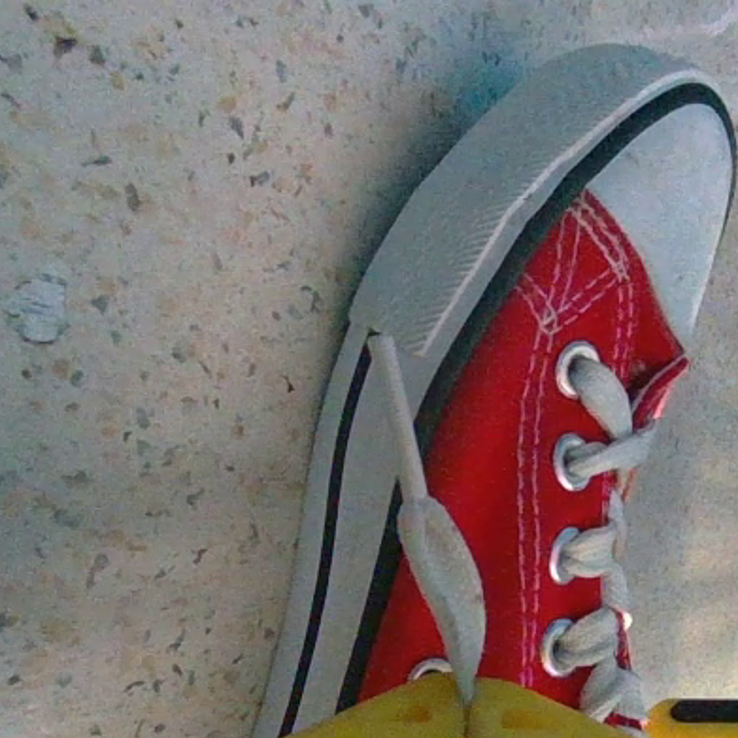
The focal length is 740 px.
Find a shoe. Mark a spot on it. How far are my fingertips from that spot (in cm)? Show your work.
Where the fingertips would meet: at (466, 721), depth ≈ 9.3 cm
Shoe: at (525, 306), depth ≈ 11.8 cm
Ahead = object depth − fingertip depth = 11.8 − 9.3 = 2.5 cm
Right of the fingertips ≈ 1.0 cm
Down from the fingertips ≈ -5.8 cm
Straight-line distance = √(ahead² + right² + down²) = √(2.5² + 1.0² + (-5.8)²) = 6.4 cm
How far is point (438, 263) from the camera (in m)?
0.119
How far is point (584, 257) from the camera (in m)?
0.121
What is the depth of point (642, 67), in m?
0.128
